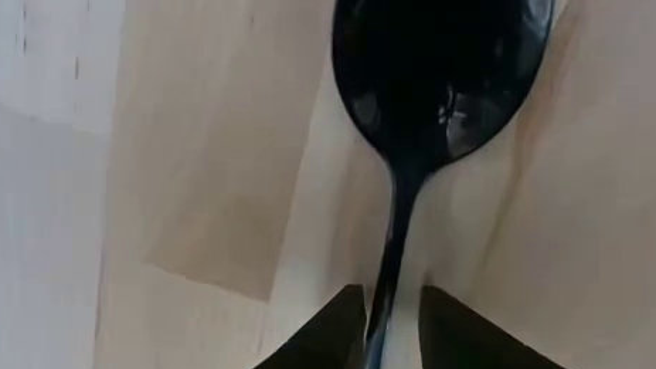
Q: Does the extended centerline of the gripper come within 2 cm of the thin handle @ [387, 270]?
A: yes
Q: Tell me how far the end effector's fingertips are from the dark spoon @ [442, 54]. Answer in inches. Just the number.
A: 2.2
